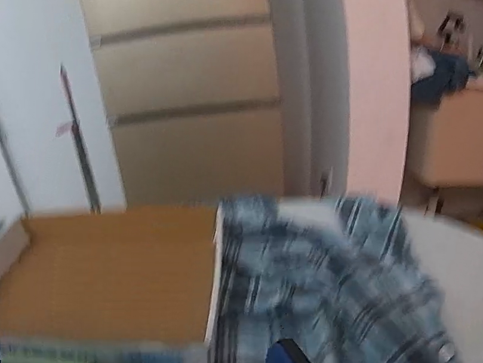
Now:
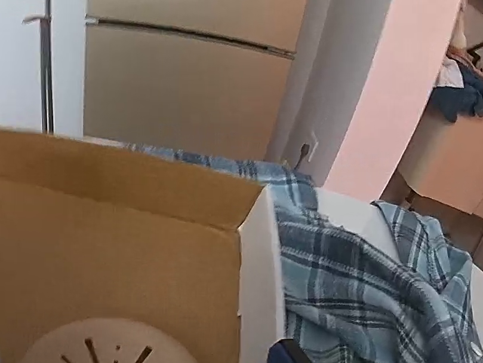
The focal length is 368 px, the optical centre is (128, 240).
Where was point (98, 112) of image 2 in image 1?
[137, 196]
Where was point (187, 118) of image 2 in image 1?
[210, 183]
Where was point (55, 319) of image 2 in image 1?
[115, 301]
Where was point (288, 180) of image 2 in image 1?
[256, 202]
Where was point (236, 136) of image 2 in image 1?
[254, 186]
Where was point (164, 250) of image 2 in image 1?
[171, 260]
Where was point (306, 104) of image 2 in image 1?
[315, 139]
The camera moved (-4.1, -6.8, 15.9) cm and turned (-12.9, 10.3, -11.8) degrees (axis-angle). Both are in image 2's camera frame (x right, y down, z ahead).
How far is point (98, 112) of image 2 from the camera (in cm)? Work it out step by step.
In image 1: (137, 196)
Lens distortion: too large to triangulate
Depth by eye ≈ 96.2 cm
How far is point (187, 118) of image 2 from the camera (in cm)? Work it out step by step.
In image 1: (210, 183)
Lens distortion: too large to triangulate
Depth by eye ≈ 92.6 cm
